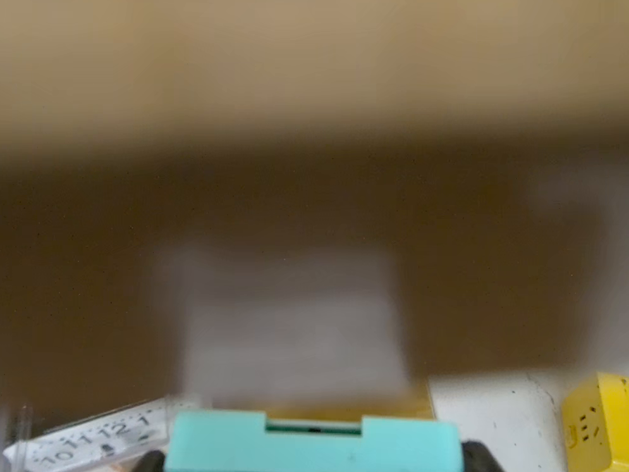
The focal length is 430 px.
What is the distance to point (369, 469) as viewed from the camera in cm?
7.8

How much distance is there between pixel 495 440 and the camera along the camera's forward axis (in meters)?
0.319

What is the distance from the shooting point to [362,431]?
8.1 cm

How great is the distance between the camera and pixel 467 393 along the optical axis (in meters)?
0.343
